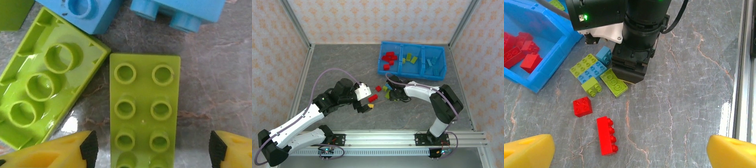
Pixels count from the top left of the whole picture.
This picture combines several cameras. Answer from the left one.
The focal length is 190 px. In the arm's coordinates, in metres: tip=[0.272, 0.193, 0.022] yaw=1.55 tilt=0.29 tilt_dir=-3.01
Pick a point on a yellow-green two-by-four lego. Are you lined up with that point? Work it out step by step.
Yellow-green two-by-four lego: at (144, 116)
Spot straight below the gripper: (153, 139)
Gap right in the image: about -0.004 m
Gap up in the image: about 0.013 m
Image right, in the arm's axes = (cos(yaw), sin(yaw)) = (cos(1.55), sin(1.55)) = (0.021, 1.000)
Image up, in the arm's axes = (-sin(yaw), cos(yaw)) = (-1.000, 0.021)
Move = gap right * image right + gap up * image up = -0.004 * (0.021, 1.000) + 0.013 * (-1.000, 0.021) = (-0.013, -0.004) m
Target = tip + move = (0.272, 0.193) + (-0.013, -0.004) = (0.259, 0.189) m
Distance to move = sqrt((-0.013)^2 + (-0.004)^2) = 0.014 m
Lined up (within 0.02 m)? 0.014 < 0.02, so yes
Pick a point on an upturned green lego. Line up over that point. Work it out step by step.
Upturned green lego: at (43, 91)
Spot straight below the gripper: (153, 139)
Gap right in the image: about -0.051 m
Gap up in the image: about 0.024 m
Image right, in the arm's axes = (cos(yaw), sin(yaw)) = (cos(1.55), sin(1.55)) = (0.021, 1.000)
Image up, in the arm's axes = (-sin(yaw), cos(yaw)) = (-1.000, 0.021)
Move = gap right * image right + gap up * image up = -0.051 * (0.021, 1.000) + 0.024 * (-1.000, 0.021) = (-0.025, -0.050) m
Target = tip + move = (0.272, 0.193) + (-0.025, -0.050) = (0.247, 0.143) m
Distance to move = sqrt((-0.025)^2 + (-0.050)^2) = 0.056 m
Lined up before the move (within 0.02 m)? 0.056 >= 0.02, so no
